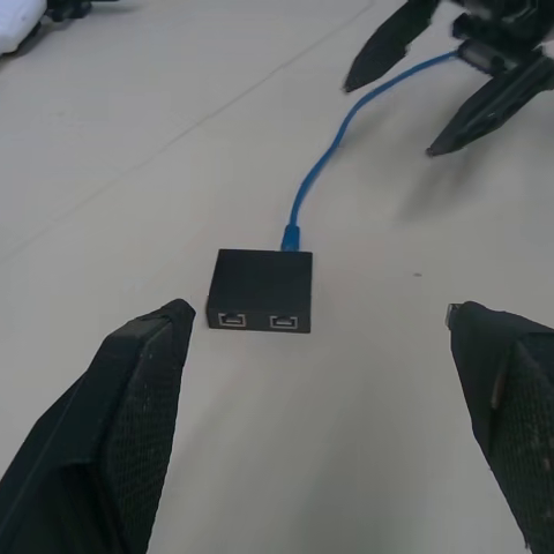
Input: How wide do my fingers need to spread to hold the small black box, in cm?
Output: ~5 centimeters
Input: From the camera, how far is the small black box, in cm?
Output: ~24 centimeters
